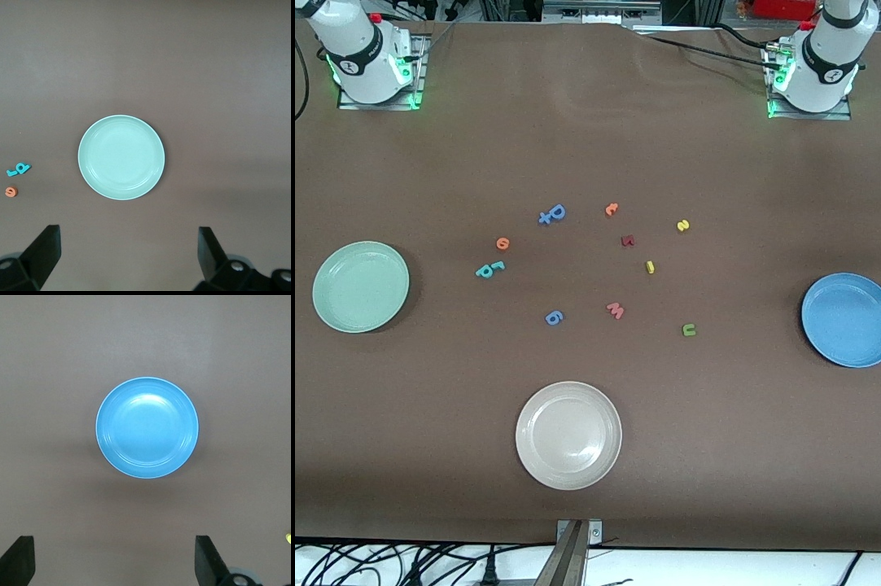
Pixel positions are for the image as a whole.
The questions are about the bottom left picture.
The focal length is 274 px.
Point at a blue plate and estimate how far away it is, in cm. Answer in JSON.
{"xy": [147, 427], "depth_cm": 54.3}
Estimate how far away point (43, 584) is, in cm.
61.7
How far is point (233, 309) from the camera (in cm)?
50.4
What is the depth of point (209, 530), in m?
0.58
